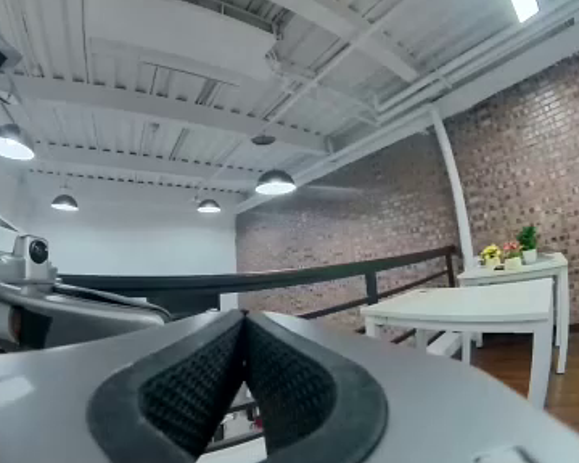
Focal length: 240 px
Depth of the point at <82, 57> from the viewer? Use centimetres. Roughly is fine. Number only.

142

Can you tell me whether the point at <41, 73> or the point at <39, 110> is closer to the camera?

point at <41, 73>

Distance of the point at <94, 73> from the lens? Use centimetres. Roughly is fine. Number only.

166

